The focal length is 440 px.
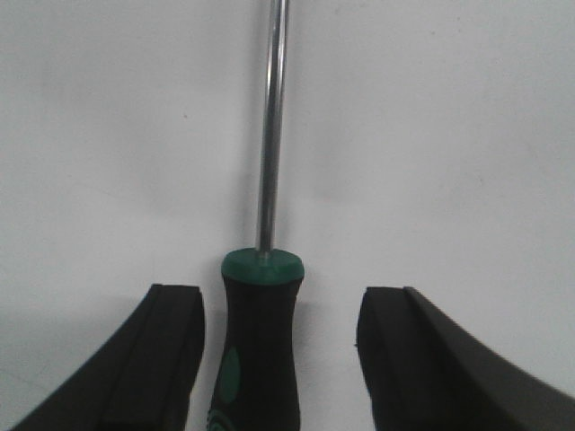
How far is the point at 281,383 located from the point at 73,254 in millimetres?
80

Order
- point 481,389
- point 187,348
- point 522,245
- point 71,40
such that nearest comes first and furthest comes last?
point 481,389 < point 187,348 < point 71,40 < point 522,245

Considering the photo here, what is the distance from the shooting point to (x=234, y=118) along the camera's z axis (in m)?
0.147

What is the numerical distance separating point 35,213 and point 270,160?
7.8 cm

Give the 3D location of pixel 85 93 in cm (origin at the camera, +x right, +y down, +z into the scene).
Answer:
(-6.3, -3.3, 14.1)

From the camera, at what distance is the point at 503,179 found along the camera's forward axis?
6.32 inches

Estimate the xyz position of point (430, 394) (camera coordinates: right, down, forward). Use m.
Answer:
(0.025, 0.034, 0.077)

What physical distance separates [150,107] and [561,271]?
0.523 ft

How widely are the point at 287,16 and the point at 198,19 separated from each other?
0.028 m

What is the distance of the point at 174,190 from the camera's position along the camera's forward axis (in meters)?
0.148

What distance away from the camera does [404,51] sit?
150 millimetres

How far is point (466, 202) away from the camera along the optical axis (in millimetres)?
160

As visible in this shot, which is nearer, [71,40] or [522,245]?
[71,40]

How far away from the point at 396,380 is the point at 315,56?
10.4cm

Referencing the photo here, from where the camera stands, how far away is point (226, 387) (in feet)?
0.454

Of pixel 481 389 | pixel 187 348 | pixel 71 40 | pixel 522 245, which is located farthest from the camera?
pixel 522 245

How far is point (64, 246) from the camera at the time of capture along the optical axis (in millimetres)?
147

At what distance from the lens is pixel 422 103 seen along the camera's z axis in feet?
0.502

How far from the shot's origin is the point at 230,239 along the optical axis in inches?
6.02

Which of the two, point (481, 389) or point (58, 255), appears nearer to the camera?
point (481, 389)

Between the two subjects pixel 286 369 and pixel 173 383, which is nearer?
pixel 173 383

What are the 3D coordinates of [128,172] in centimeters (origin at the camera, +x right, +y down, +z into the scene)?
(-5.1, -0.9, 14.6)

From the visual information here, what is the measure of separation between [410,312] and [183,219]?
0.082m
